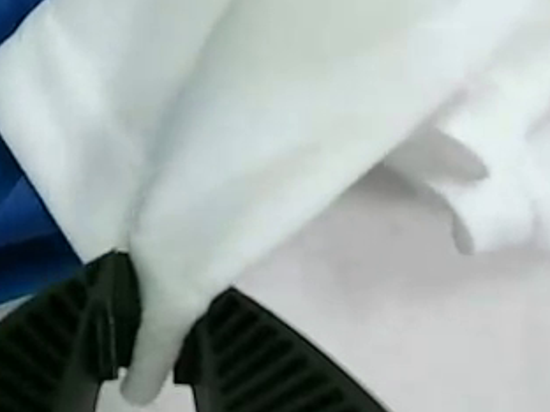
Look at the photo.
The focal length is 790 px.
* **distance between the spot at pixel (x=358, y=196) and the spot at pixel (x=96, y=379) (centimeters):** 7.6
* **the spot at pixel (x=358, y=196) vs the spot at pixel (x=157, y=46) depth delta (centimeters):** 3.3
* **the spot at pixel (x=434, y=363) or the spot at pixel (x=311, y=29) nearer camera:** spot at pixel (x=311, y=29)
